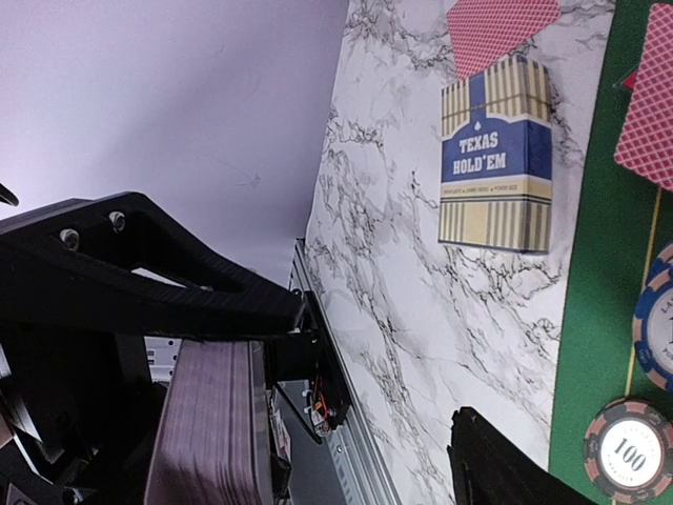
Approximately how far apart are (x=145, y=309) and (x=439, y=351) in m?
0.195

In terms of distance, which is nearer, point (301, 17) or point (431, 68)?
point (431, 68)

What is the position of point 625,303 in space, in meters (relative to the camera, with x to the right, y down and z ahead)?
(0.110, 0.020, 0.102)

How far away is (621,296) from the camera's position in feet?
0.341

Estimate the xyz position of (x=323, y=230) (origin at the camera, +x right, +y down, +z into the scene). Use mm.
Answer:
(-6, -25, 476)

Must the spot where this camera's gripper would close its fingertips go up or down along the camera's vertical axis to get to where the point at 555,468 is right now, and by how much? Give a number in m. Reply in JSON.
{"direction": "down", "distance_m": 0.047}

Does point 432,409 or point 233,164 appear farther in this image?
point 233,164

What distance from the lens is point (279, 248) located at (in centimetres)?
62.6

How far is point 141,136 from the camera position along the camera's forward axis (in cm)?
46.3

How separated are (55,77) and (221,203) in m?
0.331

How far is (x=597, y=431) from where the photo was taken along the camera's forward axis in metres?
0.097

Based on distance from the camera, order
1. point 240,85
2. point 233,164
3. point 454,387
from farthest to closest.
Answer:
1. point 233,164
2. point 240,85
3. point 454,387

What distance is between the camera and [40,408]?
7.8cm

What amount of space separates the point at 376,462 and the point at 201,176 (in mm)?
451

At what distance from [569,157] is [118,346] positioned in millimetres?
202

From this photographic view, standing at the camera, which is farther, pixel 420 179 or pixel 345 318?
pixel 345 318

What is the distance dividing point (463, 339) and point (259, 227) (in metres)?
0.448

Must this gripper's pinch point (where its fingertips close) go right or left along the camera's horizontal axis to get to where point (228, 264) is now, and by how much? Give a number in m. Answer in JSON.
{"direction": "left", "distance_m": 0.030}

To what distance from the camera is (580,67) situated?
0.385 ft

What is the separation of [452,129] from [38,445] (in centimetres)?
23.9

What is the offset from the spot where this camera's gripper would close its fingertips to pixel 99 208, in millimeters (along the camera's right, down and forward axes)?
(-70, -64, 1)

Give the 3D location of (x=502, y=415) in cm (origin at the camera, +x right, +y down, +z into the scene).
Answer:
(9.1, 8.7, 16.2)

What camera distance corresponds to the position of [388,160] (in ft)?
0.980

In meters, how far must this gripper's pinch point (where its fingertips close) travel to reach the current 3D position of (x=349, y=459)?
0.320

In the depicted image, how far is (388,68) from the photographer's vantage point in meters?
0.296

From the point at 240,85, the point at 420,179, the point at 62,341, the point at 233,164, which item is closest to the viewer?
the point at 62,341

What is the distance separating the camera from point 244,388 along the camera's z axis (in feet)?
0.208
